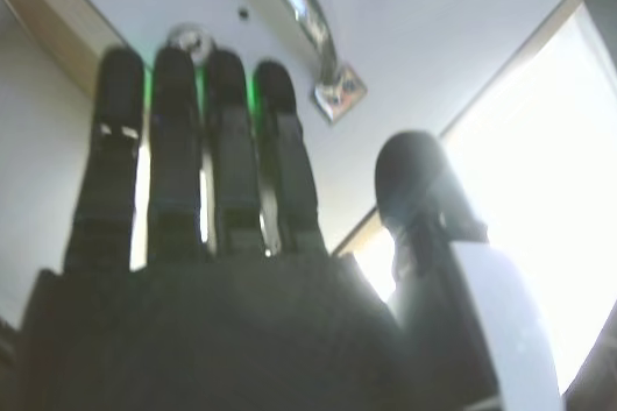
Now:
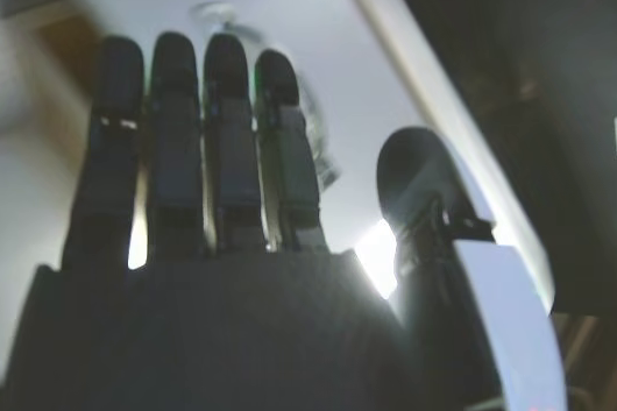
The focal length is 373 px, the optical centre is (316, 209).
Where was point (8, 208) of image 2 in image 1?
[8, 150]
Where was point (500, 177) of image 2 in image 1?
[603, 54]
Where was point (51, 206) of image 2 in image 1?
[59, 141]
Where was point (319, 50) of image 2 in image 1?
out of view
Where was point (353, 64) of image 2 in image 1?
out of view
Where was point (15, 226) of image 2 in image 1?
[21, 170]
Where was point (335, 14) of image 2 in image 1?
out of view
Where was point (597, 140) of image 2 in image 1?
out of view
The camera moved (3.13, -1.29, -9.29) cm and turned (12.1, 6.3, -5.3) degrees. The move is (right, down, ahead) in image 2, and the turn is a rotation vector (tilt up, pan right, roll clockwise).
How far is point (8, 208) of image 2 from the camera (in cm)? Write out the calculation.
Match in image 1: (8, 150)
Lens distortion: too large to triangulate
Depth by eye ≈ 36.7 cm
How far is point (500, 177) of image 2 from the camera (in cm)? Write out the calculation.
Match in image 1: (603, 54)
Lens distortion: too large to triangulate
Depth by eye ≈ 70.4 cm
